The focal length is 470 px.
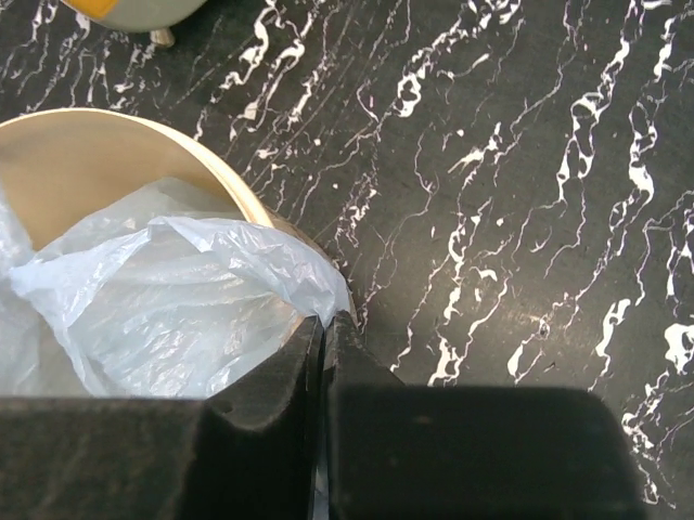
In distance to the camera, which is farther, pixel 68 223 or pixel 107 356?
pixel 68 223

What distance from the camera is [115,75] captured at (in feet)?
1.705

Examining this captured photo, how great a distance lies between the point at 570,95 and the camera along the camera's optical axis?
0.417 meters

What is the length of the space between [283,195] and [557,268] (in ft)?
0.855

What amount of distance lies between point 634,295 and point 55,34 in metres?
0.665

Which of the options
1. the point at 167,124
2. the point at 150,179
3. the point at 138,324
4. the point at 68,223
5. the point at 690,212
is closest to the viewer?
the point at 138,324

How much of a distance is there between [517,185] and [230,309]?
31.6 cm

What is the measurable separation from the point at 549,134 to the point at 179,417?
44.7cm

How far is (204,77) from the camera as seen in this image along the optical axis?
1.629ft

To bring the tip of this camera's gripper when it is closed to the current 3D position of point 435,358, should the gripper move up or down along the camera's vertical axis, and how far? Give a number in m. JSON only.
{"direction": "down", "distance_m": 0.068}

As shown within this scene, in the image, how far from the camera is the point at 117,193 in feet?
0.958

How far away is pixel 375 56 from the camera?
460 millimetres

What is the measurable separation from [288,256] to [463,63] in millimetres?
353

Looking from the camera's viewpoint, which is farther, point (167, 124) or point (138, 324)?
point (167, 124)

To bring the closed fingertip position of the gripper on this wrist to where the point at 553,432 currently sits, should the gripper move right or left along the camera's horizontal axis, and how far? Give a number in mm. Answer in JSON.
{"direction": "right", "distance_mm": 21}

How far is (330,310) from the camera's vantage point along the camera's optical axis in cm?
14.8

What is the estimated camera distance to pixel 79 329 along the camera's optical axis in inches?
7.29

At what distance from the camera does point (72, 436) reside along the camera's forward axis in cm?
3.1

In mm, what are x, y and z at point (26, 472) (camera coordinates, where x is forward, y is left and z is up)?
(30, 20, -14)

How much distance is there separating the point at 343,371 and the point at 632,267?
1.258 ft

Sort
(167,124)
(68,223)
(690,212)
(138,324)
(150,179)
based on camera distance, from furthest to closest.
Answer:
(167,124)
(690,212)
(68,223)
(150,179)
(138,324)

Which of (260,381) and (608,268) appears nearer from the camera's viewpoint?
(260,381)

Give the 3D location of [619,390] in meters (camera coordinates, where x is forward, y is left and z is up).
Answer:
(0.381, -0.225, -0.108)

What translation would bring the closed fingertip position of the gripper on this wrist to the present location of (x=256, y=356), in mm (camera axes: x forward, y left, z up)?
(37, 29, -19)

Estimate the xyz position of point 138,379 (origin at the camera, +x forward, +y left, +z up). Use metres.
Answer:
(0.189, 0.084, -0.048)

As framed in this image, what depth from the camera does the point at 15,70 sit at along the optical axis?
0.549m

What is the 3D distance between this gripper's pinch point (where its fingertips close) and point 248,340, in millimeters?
51
